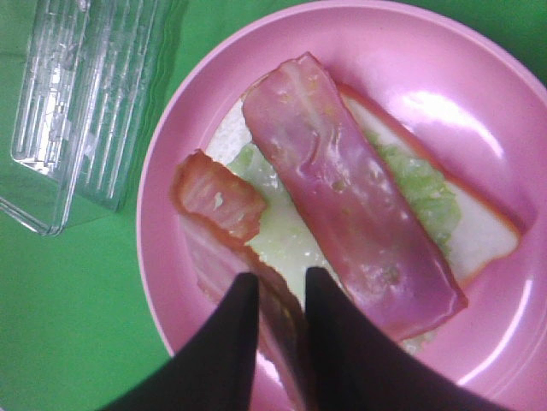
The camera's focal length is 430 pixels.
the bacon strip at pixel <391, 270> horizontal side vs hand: right
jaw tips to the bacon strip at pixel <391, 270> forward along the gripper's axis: 4.9 cm
